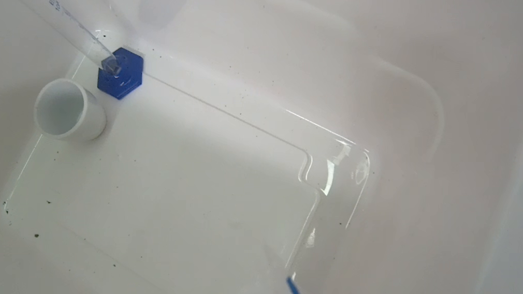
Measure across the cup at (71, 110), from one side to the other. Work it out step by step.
True size ≈ 4.1 cm
Edges: (57, 139), (83, 87)
Apparent size = √((83 - 57)² + (139 - 87)²) = 58 px
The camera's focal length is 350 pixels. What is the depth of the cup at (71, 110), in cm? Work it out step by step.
Distance = focal length × true size / apparent size = 350 × 4.1 / 58 = 24.7 cm
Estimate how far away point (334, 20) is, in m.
0.144
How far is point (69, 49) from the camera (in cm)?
29.5
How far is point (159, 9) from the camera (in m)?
0.218
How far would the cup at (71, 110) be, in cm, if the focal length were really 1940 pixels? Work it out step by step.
Distance = focal length × true size / apparent size = 1940 × 4.1 / 58 = 137.1 cm
